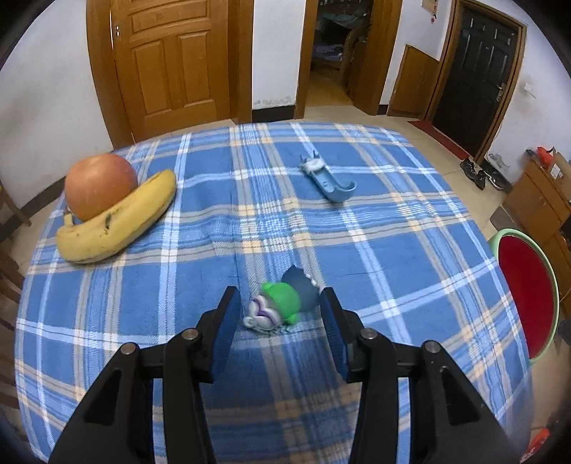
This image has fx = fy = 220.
**Question:** Say the depth of the apple located at <100, 186>.
**Answer:** 0.13 meters

**Question:** Say the depth of the blue plaid tablecloth located at <393, 257>.
**Answer:** 0.16 meters

**Question:** Say the depth of the banana located at <118, 218>.
**Answer:** 0.13 meters

**Question:** Say the depth of the point at <307, 383>.
**Answer:** 0.11 meters

**Question:** Say the depth of the point at <293, 390>.
**Answer:** 0.10 meters

**Question:** Say the depth of the point at <313, 333>.
**Answer:** 0.13 meters

**Question:** Need depth of the point at <371, 112> from the camera.
**Answer:** 1.83 meters

